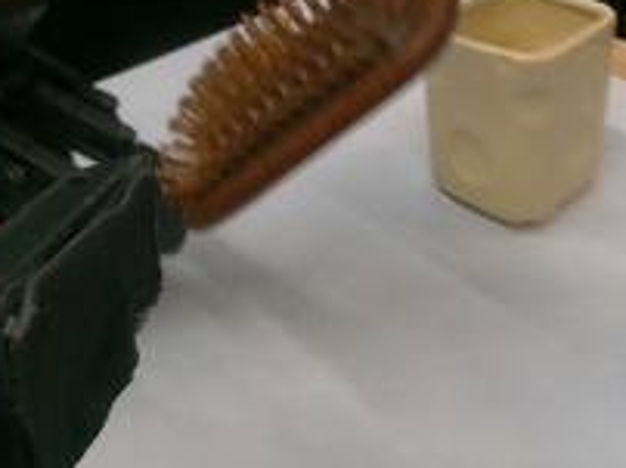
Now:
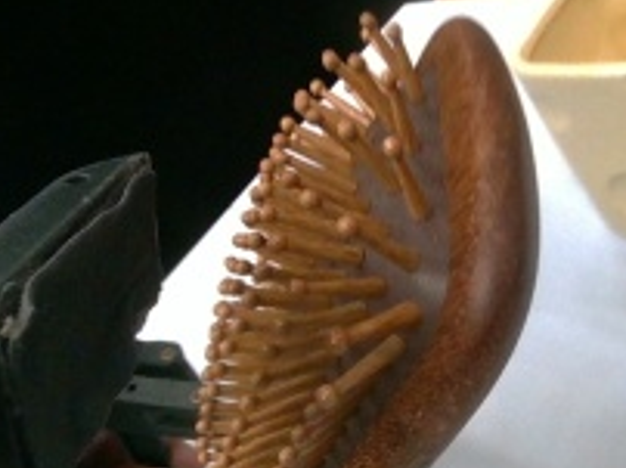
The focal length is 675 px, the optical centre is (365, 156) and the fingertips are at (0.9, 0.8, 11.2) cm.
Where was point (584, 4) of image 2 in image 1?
[483, 15]
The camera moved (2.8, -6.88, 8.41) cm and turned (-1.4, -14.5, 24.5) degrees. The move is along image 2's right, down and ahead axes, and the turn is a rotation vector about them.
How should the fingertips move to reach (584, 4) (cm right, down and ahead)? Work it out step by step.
Match in image 1: (483, 15)
Lens distortion: small
With the camera's turn undone = (483, 15) rotated by (1.4, 14.5, -24.5) degrees = (586, -89)
Disparity in y = -89 - 4 = -93 px
Pixels from centre = -89 - 156 = -245 px
Depth = (focal length * move down - pixels from centre * move ahead) / disparity = (675 * (-6.88) - (-245) * 8.41) / (-93) = (-4644 - (-2060.45)) / (-93) = -2583.55 / (-93) = 27.8 cm
Right of the camera = (x - centre x) * depth / focal length = (584 - 365) * 27.8 / 675 = 9.0 cm
Down from the camera = (y - centre y) * depth / focal length = (4 - 156) * 27.8 / 675 = -6.3 cm
From the fingertips = (right, down, depth) - fingertips = (9.0, -6.3, 27.8) - (0.9, 0.8, 11.2) = (8.1, -7.1, 16.6) cm
Between the fingers? no
